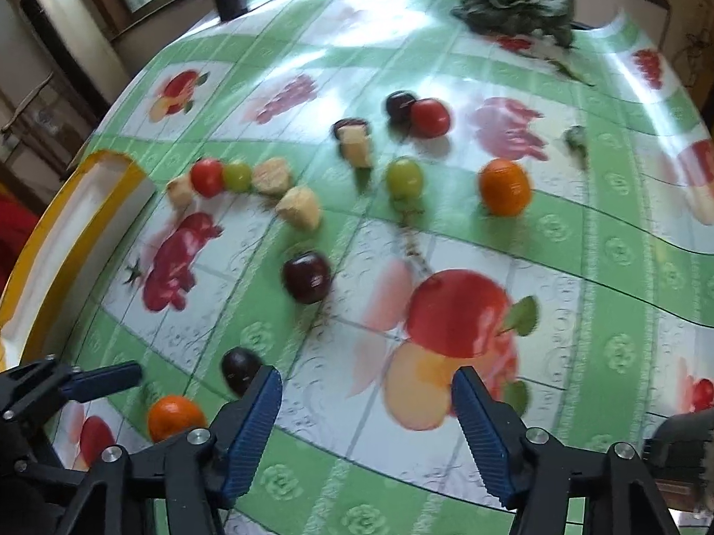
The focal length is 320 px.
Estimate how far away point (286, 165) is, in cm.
21.5
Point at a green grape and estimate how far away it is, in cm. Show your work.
Pixel: (403, 175)
Edges: (385, 178), (423, 178)
Size in pixels = 423 - 385 = 38 px
Real size ~ 2.3 cm
Distance from the camera = focal length * real size / size in pixels = 320 * 2.3 / 38 = 19.4 cm
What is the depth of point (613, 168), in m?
0.186
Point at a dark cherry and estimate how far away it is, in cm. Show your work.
Pixel: (307, 276)
Edges: (296, 255), (319, 300)
Size in pixels = sqrt((319 - 296)**2 + (300 - 255)**2) = 51 px
Real size ~ 2.7 cm
Distance from the camera = focal length * real size / size in pixels = 320 * 2.7 / 51 = 16.9 cm
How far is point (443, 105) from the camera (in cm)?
20.3
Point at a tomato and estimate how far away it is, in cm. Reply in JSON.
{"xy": [207, 173], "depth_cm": 21.9}
